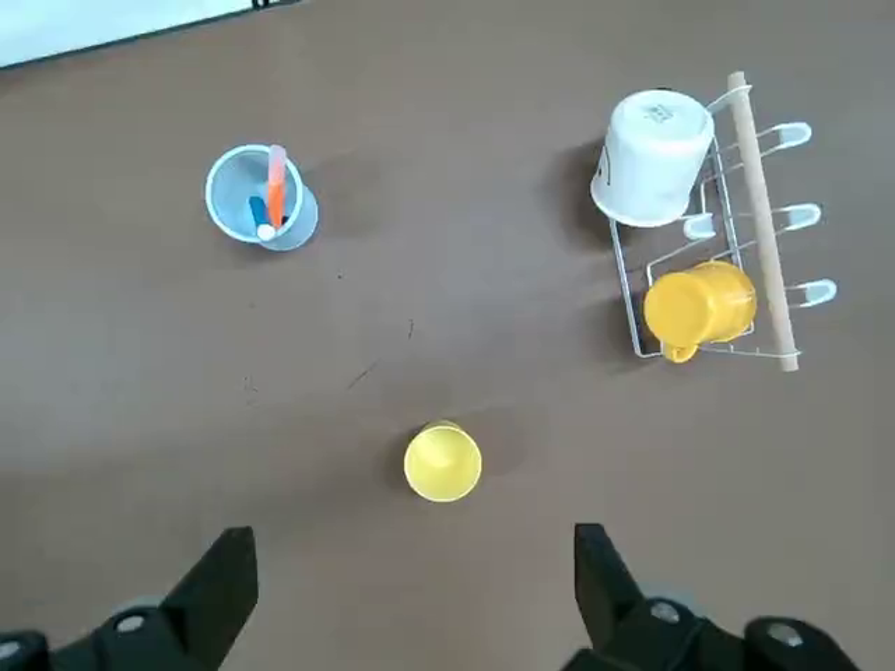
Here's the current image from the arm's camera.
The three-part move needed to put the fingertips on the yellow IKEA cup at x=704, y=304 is 21.8 cm right, 4.9 cm up and 29.9 cm forward.
